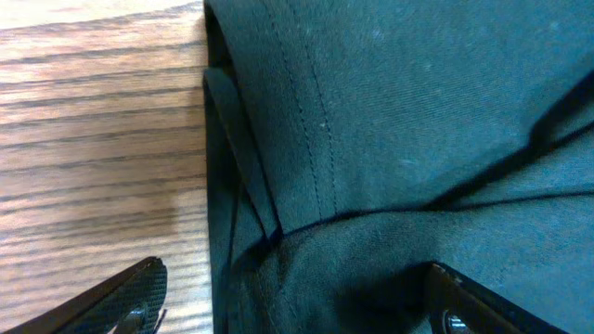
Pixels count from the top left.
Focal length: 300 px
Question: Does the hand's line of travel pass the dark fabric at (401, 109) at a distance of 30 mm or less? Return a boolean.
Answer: false

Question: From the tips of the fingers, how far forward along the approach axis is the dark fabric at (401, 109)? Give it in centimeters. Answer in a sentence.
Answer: The gripper's remaining advance to be level with the dark fabric at (401, 109) is 3.3 cm.

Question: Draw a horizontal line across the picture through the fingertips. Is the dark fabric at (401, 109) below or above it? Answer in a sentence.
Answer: The dark fabric at (401, 109) appears above the fingertips in the picture.

